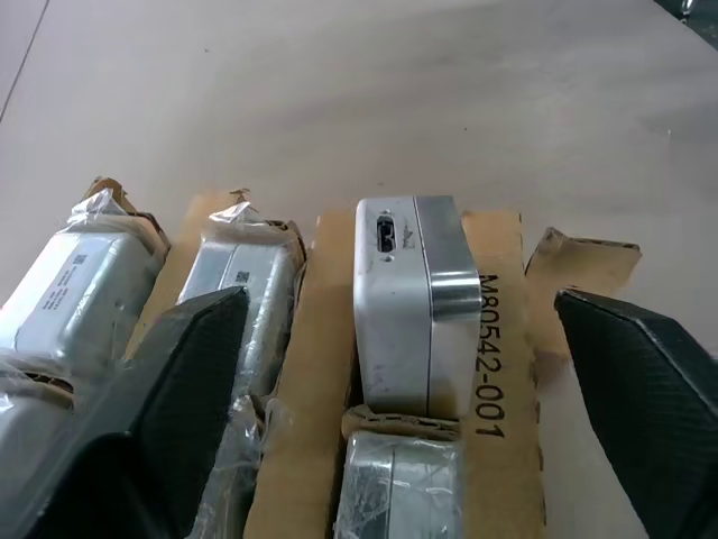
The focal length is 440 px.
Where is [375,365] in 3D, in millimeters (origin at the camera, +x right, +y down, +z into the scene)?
(3, 18, 87)

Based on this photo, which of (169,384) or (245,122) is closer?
(169,384)

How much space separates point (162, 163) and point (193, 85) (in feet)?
0.192

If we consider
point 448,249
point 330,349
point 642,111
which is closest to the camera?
point 448,249

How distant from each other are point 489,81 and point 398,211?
0.537 feet

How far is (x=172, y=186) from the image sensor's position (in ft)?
0.631

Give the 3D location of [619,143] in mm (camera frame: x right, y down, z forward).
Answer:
(116, -58, 194)

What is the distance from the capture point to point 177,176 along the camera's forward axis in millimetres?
196

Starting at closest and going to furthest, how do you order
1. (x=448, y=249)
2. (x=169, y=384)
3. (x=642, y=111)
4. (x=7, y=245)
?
1. (x=169, y=384)
2. (x=448, y=249)
3. (x=7, y=245)
4. (x=642, y=111)

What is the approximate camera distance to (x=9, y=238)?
18.2 cm

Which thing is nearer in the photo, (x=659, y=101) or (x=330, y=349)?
(x=330, y=349)

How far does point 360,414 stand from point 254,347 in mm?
28

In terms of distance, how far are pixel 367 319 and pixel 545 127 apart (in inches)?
6.55

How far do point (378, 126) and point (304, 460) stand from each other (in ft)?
0.529

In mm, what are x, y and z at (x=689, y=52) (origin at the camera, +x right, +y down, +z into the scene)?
(172, -115, 226)

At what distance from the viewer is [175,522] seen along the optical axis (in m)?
0.067

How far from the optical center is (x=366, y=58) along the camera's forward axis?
240 mm

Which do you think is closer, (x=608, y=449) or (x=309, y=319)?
(x=608, y=449)

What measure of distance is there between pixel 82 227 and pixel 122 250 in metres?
0.014

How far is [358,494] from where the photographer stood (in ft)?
0.269

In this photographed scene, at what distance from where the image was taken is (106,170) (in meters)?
0.202

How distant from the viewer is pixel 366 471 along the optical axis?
84 millimetres

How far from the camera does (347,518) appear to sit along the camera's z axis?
80 millimetres
